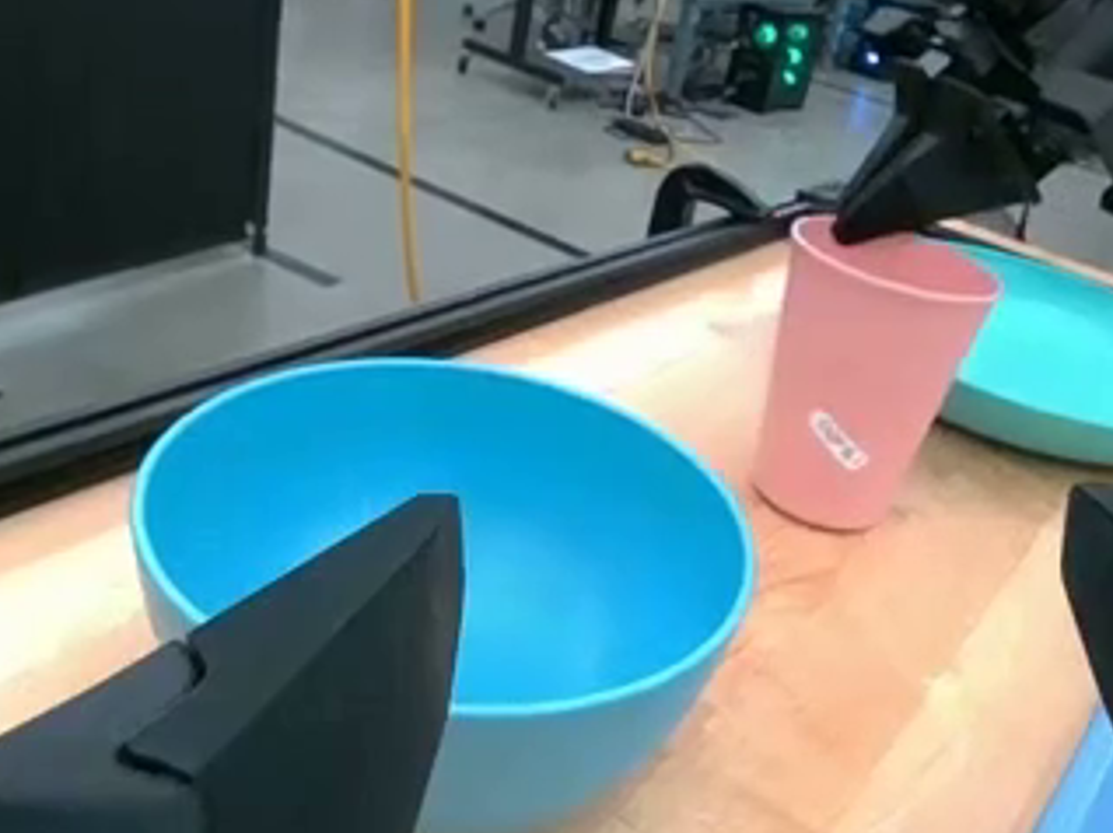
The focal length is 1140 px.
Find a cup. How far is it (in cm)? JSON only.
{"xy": [887, 299], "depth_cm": 40.0}
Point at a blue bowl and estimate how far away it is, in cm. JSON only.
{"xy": [607, 537], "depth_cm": 33.8}
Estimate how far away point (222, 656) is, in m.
0.072
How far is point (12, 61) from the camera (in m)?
1.912
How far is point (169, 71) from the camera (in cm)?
220.1
